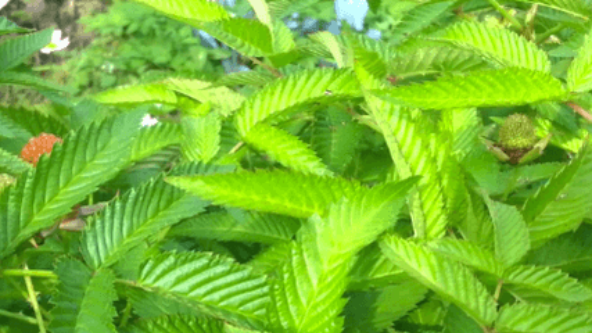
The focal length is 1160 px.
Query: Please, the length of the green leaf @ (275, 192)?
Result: 56 mm.
